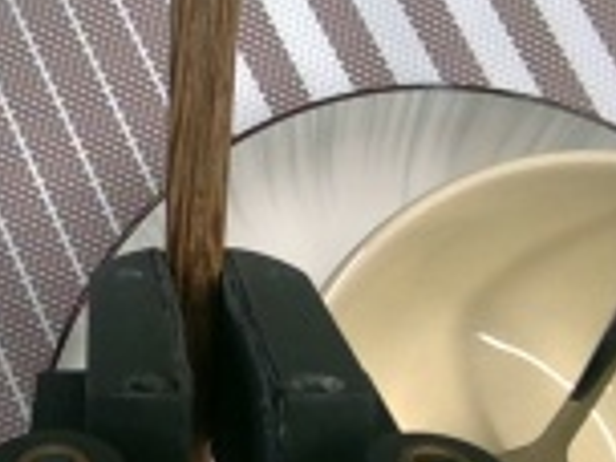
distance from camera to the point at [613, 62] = 25.8 centimetres
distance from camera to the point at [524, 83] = 25.0 centimetres
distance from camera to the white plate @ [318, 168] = 21.1 centimetres
